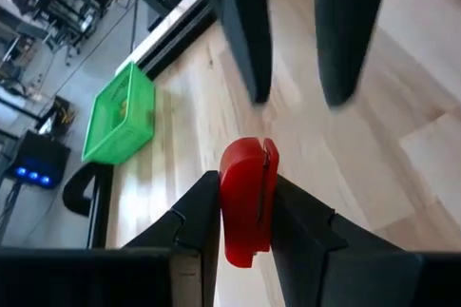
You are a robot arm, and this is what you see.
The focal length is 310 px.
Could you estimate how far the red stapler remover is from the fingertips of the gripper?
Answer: 0.019 metres
